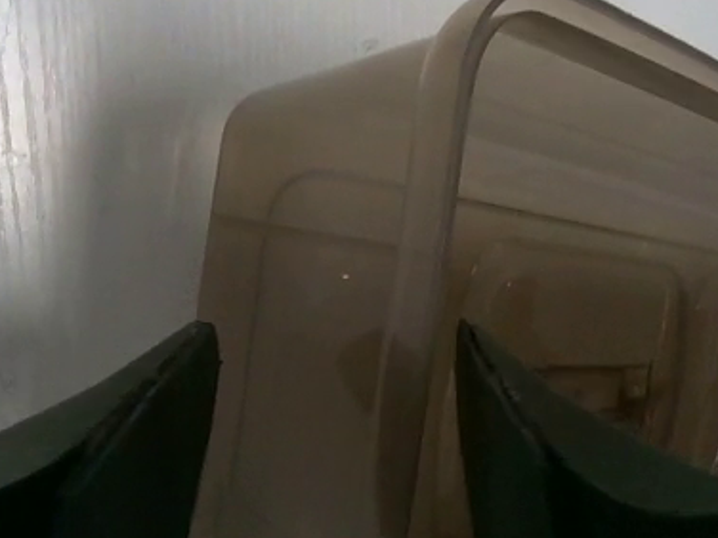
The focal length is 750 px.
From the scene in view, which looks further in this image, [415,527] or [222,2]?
[415,527]

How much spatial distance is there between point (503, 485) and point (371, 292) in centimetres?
4.5

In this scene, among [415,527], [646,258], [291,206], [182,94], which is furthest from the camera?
[646,258]

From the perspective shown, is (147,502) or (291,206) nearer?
(147,502)

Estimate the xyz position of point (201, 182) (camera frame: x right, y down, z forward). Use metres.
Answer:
(-0.043, -0.024, 0.205)

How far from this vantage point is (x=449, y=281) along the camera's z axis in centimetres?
27.3

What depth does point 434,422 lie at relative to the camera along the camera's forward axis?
0.277 metres

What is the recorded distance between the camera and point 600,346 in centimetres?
34.1

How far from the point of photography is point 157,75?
0.634 feet

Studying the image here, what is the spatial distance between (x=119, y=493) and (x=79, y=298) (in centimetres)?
10.4

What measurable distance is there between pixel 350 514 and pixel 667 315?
11.49 inches

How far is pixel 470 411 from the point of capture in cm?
13.2

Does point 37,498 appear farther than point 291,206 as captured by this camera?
No

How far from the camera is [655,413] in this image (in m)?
0.382

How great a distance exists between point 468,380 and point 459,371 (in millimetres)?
13

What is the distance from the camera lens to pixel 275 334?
0.565 feet

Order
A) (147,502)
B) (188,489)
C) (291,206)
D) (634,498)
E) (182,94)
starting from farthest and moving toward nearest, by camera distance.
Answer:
(182,94) > (291,206) > (188,489) > (147,502) > (634,498)

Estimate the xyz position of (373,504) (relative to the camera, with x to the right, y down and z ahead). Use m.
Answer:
(0.002, 0.040, 0.127)

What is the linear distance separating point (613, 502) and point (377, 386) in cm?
6.9

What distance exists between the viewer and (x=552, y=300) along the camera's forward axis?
1.029ft

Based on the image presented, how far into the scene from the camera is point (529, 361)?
30.9 centimetres

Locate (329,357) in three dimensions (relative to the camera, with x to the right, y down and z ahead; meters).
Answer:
(-0.006, 0.018, 0.149)

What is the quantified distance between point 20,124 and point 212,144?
0.050 m
